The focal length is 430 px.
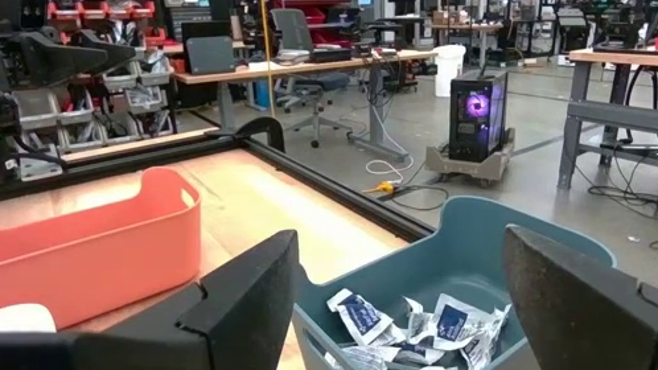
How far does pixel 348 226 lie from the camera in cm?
50.4

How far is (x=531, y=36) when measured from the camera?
5245 millimetres

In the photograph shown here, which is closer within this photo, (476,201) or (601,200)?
(476,201)

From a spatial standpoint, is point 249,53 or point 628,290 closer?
point 628,290

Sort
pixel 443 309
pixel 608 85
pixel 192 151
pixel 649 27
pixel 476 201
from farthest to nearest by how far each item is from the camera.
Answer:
pixel 608 85 > pixel 649 27 > pixel 192 151 > pixel 476 201 > pixel 443 309

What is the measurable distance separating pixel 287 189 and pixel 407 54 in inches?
105.52

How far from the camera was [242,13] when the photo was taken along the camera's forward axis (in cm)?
438.3

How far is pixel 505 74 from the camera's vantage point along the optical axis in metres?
2.679

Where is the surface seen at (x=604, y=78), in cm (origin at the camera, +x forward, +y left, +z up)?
(286.5, -196.0, 75.7)

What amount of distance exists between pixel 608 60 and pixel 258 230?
2.227 meters

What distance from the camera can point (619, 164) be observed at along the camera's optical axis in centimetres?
286.3

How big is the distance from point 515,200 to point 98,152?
2312mm

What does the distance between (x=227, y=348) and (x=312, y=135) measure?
3974 mm

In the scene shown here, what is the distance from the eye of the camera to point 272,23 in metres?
3.642

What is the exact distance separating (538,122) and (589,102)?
1.855m

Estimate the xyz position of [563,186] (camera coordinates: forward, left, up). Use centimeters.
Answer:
(262.6, -150.5, -1.3)

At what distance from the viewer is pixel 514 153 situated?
10.635 ft

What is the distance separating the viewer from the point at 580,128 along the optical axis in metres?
2.465

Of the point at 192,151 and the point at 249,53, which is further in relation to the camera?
the point at 249,53

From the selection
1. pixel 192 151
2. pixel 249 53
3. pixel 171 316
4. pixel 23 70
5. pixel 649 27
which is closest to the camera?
pixel 171 316

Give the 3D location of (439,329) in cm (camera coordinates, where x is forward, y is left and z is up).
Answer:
(29.8, -7.8, -10.2)

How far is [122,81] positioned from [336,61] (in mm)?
1304

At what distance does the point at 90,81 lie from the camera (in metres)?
2.205
